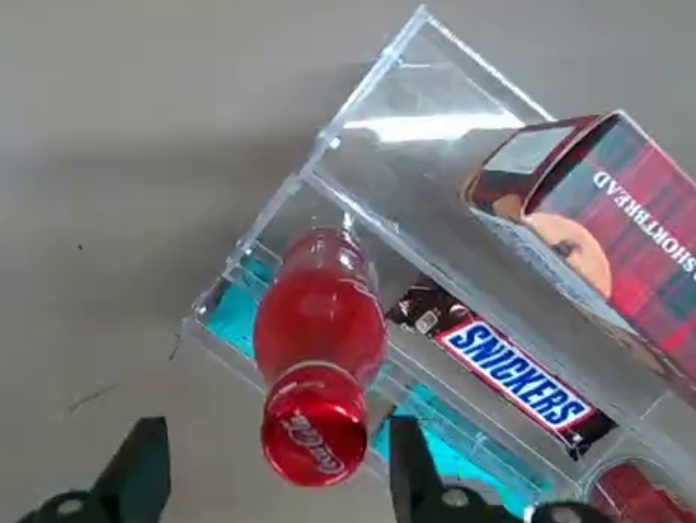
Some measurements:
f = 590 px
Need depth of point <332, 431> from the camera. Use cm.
14.7 centimeters.
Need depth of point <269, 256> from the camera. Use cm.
38.8 centimeters.
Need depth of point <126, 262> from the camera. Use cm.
40.1 centimeters.
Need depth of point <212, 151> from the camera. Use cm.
38.6 centimeters.
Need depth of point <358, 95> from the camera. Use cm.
22.4 centimeters.
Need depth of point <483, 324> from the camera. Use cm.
31.6 centimeters.
